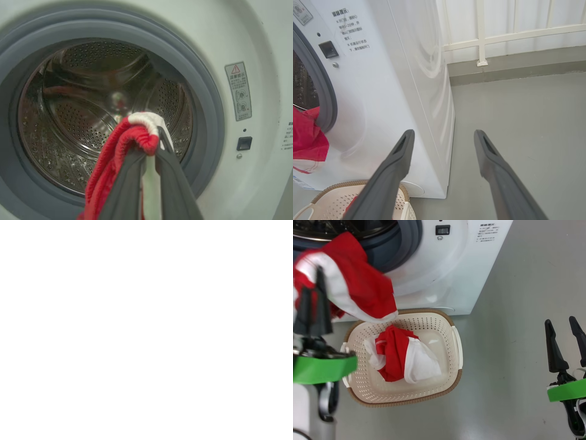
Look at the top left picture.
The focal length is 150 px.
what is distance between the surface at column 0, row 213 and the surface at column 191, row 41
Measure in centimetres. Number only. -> 32.7
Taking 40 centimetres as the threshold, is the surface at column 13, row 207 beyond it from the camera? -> no
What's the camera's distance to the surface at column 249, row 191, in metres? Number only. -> 0.219
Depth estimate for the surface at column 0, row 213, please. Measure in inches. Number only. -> 7.7
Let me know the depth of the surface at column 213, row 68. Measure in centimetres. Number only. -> 15.8
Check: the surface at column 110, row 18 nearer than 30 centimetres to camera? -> yes
